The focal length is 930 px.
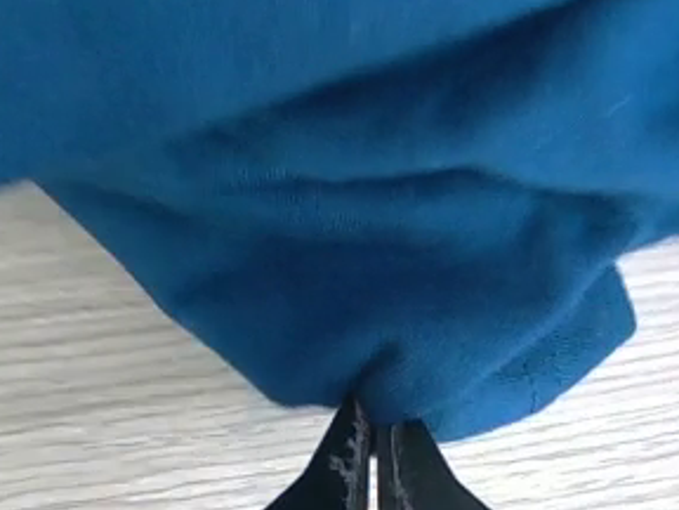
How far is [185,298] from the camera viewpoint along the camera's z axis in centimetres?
15.1

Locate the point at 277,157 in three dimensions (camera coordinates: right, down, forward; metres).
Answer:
(-0.009, -0.014, 0.140)

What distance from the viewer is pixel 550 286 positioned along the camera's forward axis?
156 mm

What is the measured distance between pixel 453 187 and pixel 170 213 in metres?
0.045

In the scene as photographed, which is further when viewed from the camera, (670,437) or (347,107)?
(670,437)

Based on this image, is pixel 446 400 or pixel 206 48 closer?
pixel 206 48

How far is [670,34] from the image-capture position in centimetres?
14.0

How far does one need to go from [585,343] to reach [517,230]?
2.9 centimetres

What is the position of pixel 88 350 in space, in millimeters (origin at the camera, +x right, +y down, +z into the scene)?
(-41, 16, 156)

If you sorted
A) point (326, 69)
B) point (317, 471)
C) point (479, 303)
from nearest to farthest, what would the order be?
point (317, 471)
point (326, 69)
point (479, 303)

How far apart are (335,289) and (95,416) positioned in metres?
0.047

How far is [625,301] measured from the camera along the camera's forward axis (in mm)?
168

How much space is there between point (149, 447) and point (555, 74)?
0.305 ft

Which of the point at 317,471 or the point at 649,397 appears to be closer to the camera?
the point at 317,471

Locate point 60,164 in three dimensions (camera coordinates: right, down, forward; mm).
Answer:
(-40, -13, 137)

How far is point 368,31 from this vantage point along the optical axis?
0.131 meters

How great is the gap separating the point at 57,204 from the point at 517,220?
0.073 meters

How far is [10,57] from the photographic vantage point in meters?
0.127

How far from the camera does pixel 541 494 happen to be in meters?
0.185

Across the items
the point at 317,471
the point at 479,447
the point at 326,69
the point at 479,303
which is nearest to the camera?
the point at 317,471

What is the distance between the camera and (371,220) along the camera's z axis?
0.492 feet

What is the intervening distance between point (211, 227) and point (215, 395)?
0.032 metres

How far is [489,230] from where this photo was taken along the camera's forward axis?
154 millimetres
